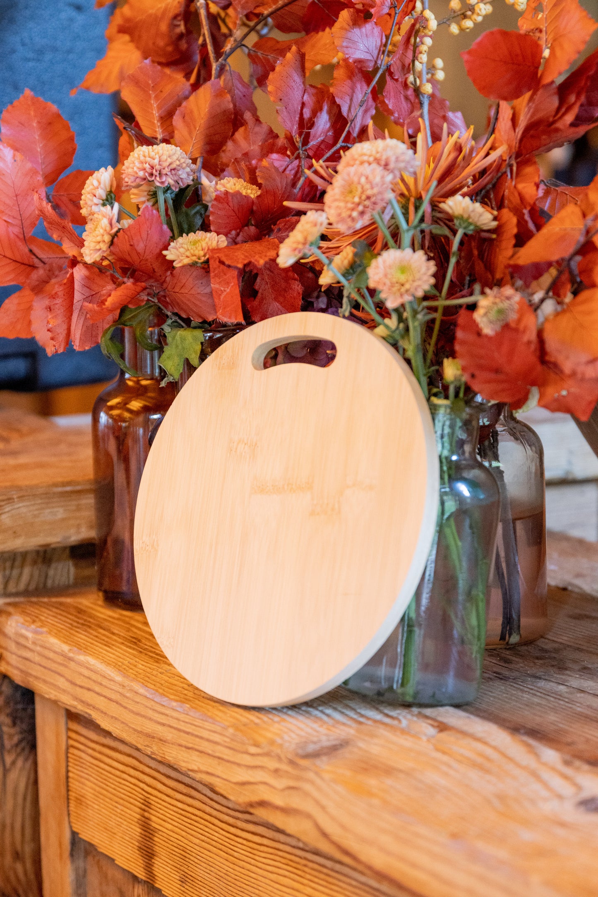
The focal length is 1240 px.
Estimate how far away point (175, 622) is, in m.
0.85
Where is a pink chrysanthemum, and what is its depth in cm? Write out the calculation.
Pixel: (381, 157)
Opposite edges: (344, 153), (416, 159)
Size in the image = √((416 − 344)² + (159 − 153)²) = 72 px
Actual size ≈ 4.2 cm
Depth = focal length × actual size / size in the image = 1240 × 4.2 / 72 = 72.3 cm
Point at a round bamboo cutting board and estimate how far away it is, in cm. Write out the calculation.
Pixel: (285, 514)
Opposite edges: (234, 702), (342, 320)
Size in the image = √((342 − 234)² + (702 − 320)²) = 397 px
Actual size ≈ 25.5 cm
Depth = focal length × actual size / size in the image = 1240 × 25.5 / 397 = 79.6 cm
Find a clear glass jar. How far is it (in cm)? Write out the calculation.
Pixel: (445, 585)
Opposite edges: (421, 703), (477, 418)
Size in the image = √((477 − 421)² + (703 − 418)²) = 290 px
Actual size ≈ 18.6 cm
Depth = focal length × actual size / size in the image = 1240 × 18.6 / 290 = 79.5 cm
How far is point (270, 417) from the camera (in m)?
0.82
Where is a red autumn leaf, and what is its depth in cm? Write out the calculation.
Pixel: (500, 357)
Opposite edges: (465, 310), (526, 399)
Size in the image = √((526 − 465)² + (399 − 310)²) = 108 px
Actual size ≈ 6.4 cm
Depth = focal length × actual size / size in the image = 1240 × 6.4 / 108 = 73.5 cm
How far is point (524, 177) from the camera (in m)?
0.78
